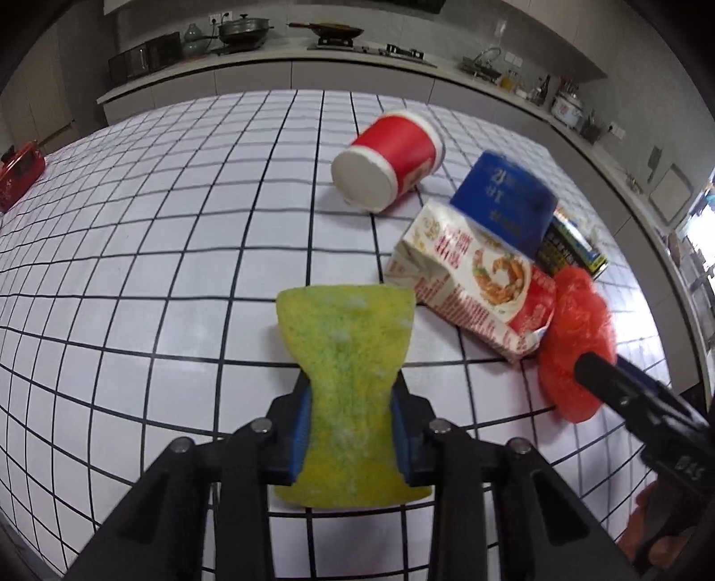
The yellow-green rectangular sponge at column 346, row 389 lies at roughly 0.10 m from the camera.
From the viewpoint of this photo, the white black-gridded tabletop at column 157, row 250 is 0.16 m away.
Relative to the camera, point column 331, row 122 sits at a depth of 0.28 m.
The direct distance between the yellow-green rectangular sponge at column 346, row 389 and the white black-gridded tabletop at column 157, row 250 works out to 0.17 m.
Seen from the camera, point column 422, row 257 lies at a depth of 0.14 m.
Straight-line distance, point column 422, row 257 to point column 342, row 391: 0.08 m.
